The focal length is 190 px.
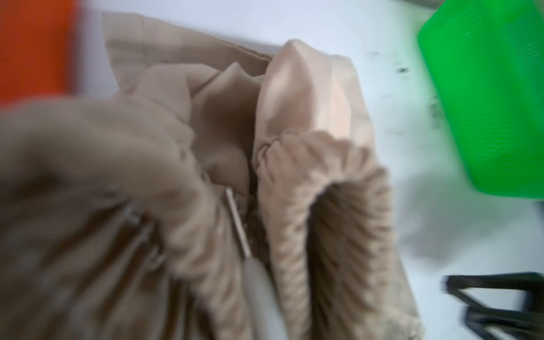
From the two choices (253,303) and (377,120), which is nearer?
(253,303)

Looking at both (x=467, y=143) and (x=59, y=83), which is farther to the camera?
(x=467, y=143)

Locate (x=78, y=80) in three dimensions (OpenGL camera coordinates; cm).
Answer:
(-15.1, 6.2, -15.0)

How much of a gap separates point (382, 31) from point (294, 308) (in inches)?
15.92

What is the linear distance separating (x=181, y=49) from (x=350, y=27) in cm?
25.3

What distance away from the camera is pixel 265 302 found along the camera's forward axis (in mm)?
69

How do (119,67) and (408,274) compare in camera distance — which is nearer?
(119,67)

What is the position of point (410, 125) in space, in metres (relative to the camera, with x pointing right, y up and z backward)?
(0.220, 0.060, -0.302)

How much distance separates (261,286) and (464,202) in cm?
40.8

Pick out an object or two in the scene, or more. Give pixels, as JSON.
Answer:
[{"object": "pale drawstring", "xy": [236, 219]}]

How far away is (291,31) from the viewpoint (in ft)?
0.804

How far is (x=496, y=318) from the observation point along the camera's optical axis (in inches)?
6.03

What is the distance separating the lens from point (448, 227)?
290 millimetres

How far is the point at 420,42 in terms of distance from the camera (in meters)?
0.347

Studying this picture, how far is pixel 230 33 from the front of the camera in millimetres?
210

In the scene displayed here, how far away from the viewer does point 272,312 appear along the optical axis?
2.60 inches

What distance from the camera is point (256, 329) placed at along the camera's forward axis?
0.061m

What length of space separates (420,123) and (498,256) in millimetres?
251
